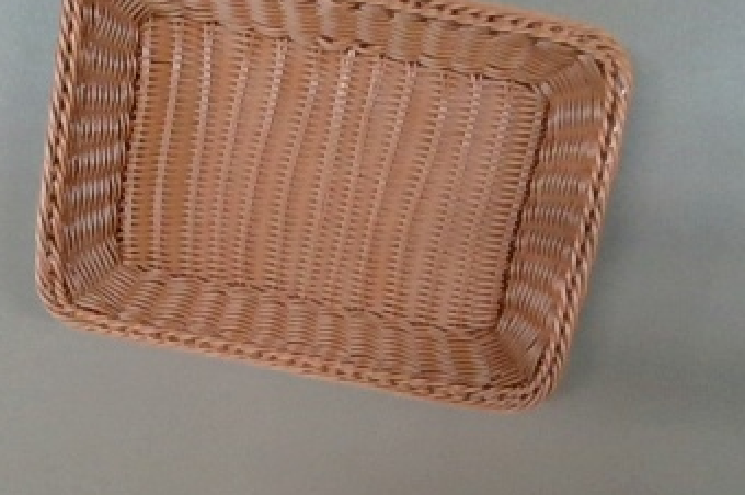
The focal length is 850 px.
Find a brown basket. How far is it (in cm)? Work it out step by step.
Pixel: (316, 174)
Endpoints: (51, 117), (596, 229)
Span in the image = sqrt((596 - 51)^2 + (229 - 117)^2) = 556 px
Physical span: about 34.2 cm
Distance from the camera = focal length * physical span / span in the image = 850 * 34.2 / 556 = 52.3 cm
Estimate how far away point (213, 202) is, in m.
0.59
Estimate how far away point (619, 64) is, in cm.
50.2
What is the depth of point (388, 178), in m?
0.58
